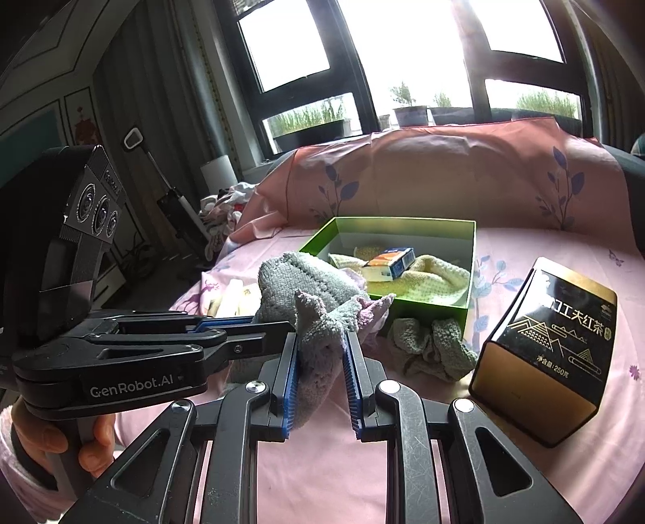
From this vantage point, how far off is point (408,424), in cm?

The depth is 6.0 cm.

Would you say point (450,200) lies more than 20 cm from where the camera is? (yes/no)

yes

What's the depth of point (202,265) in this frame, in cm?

Maybe 148.5 cm.

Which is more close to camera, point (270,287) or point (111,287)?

That's point (270,287).

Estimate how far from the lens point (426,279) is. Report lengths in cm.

That's 32.3 cm.

